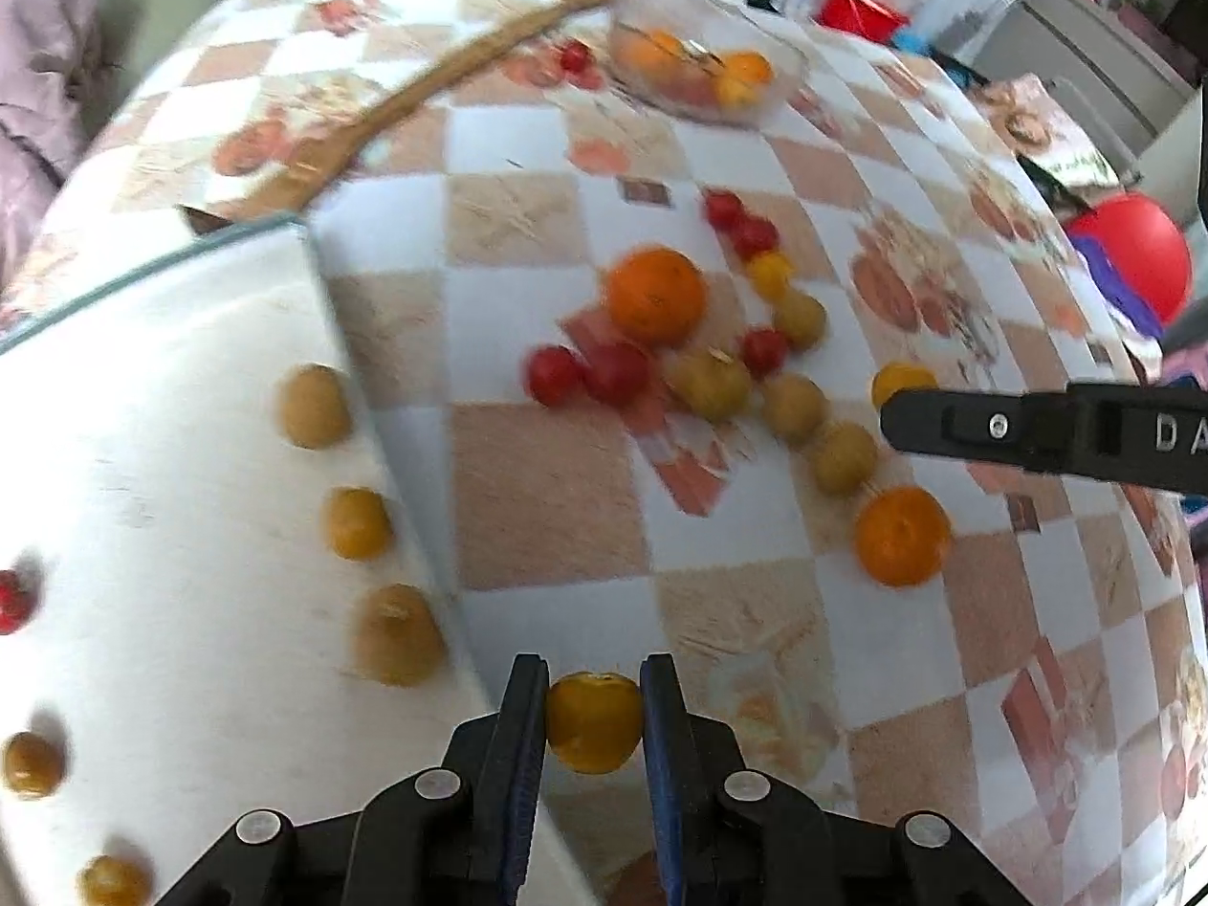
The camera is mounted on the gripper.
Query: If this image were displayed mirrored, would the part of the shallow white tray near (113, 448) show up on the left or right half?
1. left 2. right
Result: 2. right
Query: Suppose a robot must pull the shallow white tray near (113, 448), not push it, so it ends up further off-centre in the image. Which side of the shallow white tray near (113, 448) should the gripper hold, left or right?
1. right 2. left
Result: 2. left
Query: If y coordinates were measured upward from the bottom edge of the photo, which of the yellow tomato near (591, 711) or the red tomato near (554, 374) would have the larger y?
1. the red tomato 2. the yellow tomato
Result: 1. the red tomato
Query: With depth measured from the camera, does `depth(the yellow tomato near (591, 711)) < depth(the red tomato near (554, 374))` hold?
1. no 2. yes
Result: 2. yes
